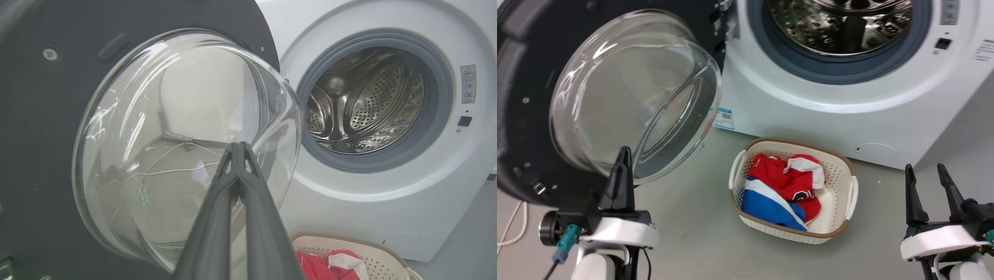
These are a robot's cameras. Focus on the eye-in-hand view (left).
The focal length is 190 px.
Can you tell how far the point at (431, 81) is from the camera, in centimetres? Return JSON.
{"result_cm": 39.6}

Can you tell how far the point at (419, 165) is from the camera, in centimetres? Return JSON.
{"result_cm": 45.9}

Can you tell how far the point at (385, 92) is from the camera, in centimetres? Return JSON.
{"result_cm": 74.3}

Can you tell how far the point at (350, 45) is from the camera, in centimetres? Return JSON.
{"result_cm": 39.6}

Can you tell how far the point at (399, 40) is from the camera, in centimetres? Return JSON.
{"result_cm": 36.7}

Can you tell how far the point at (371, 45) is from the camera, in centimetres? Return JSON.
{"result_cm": 38.8}

